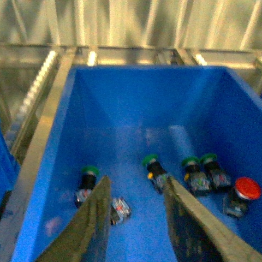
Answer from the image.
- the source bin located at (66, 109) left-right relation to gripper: left
